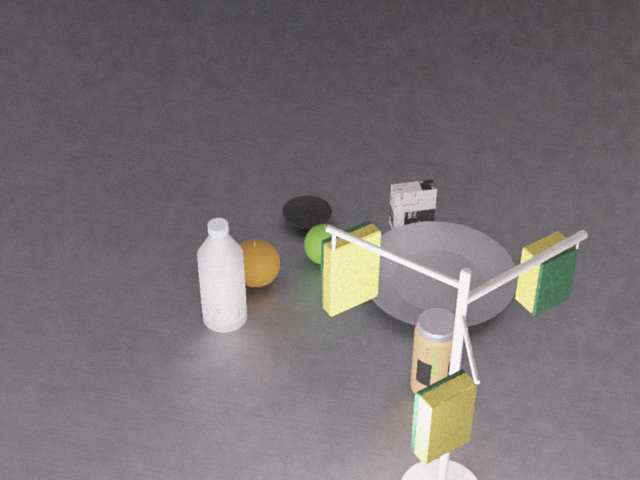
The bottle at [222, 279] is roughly 7 cm across.
